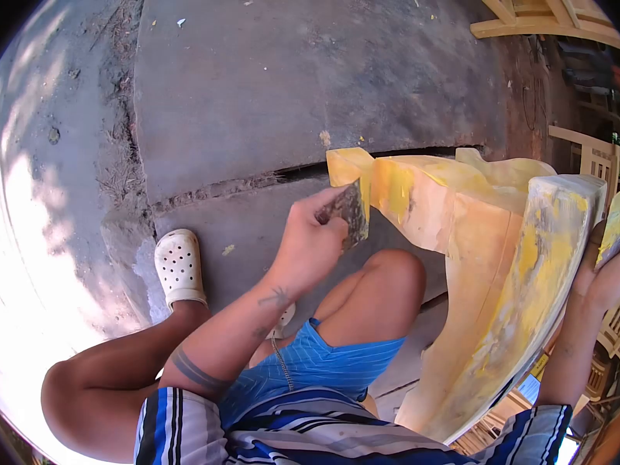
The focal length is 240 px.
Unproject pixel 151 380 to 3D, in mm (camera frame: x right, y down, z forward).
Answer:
(-240, 216, 247)

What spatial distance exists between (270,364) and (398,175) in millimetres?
381

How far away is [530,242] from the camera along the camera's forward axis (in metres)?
0.120

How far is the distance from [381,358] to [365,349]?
1.93 inches

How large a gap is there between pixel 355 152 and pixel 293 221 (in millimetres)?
293

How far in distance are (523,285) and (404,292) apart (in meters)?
0.258

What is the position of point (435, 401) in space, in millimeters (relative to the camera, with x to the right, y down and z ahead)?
(194, 263, 263)

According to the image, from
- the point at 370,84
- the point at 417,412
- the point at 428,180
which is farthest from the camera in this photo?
the point at 370,84

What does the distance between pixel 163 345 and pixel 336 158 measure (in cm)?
46.8

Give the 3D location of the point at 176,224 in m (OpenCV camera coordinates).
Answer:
(-0.286, -0.020, 0.454)

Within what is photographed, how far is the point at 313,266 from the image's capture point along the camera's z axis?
0.699 ft

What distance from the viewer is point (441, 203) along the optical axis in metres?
0.223

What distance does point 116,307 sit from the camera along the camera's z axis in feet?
1.904

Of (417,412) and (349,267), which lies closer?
(417,412)

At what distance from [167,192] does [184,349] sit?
332 mm

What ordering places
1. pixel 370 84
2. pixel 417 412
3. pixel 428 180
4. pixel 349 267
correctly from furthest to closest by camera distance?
pixel 349 267 → pixel 370 84 → pixel 417 412 → pixel 428 180

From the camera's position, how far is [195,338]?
0.222m

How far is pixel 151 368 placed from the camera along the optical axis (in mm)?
261

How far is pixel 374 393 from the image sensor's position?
1.043 metres

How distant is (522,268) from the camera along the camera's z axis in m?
0.128

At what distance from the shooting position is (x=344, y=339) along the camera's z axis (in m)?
0.360

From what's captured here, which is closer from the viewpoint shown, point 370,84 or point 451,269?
point 451,269
